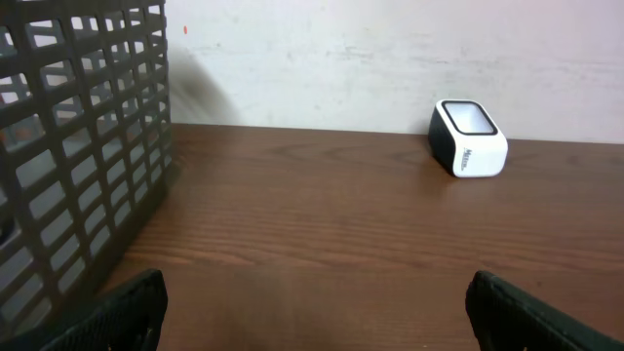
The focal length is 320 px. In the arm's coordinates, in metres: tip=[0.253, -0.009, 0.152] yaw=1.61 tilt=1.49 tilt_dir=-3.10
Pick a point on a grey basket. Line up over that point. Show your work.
Grey basket: at (85, 121)
Where the gripper would land: below the picture
Error right in the picture: about -0.169 m
Error up in the picture: about 0.155 m
Picture right, in the arm's axes = (cos(yaw), sin(yaw)) = (cos(1.61), sin(1.61)) = (-0.039, 0.999)
Picture up, in the arm's axes = (-sin(yaw), cos(yaw)) = (-0.999, -0.039)
Move = error right * picture right + error up * picture up = -0.169 * (-0.039, 0.999) + 0.155 * (-0.999, -0.039) = (-0.148, -0.175) m
Goal = tip + move = (0.253, -0.009) + (-0.148, -0.175) = (0.105, -0.184) m
Length of the move = sqrt((-0.148)^2 + (-0.175)^2) = 0.229 m
Lined up before the move (within 0.02 m)? 0.229 >= 0.02, so no
